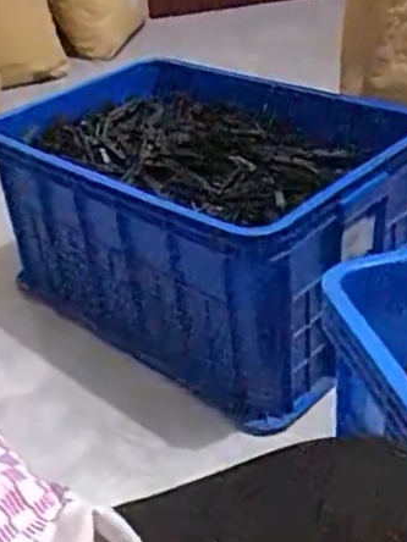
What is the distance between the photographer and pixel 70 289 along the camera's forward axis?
111.5cm

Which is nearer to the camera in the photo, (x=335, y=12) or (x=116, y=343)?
(x=116, y=343)

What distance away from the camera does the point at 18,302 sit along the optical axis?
3.949ft

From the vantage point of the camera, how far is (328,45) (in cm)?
133.1

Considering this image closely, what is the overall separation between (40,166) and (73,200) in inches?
2.77

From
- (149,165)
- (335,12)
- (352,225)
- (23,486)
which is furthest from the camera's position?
(335,12)

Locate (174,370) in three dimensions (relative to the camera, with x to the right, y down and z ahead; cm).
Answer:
(-4.2, 13.9, 106.0)

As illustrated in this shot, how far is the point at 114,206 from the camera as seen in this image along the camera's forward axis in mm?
973

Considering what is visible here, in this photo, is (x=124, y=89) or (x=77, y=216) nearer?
(x=77, y=216)

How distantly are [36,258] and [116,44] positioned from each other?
1.005 meters

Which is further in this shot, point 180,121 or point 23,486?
point 180,121

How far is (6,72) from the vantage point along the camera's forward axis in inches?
77.47

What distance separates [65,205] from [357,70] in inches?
21.48

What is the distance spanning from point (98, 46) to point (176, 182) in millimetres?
1025

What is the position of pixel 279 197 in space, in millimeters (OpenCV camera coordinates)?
(105, -103, 1042)

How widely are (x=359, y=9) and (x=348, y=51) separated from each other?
0.128 meters

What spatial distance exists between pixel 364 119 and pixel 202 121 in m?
0.247

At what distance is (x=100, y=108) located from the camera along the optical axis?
116.1 centimetres

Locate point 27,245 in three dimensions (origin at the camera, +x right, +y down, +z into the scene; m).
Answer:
(-0.272, -0.039, 1.142)

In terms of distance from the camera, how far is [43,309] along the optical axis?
3.851 feet

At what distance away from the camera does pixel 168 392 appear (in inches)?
41.87

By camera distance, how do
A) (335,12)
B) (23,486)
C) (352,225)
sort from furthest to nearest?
(335,12) → (352,225) → (23,486)

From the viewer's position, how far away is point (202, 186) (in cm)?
107.7
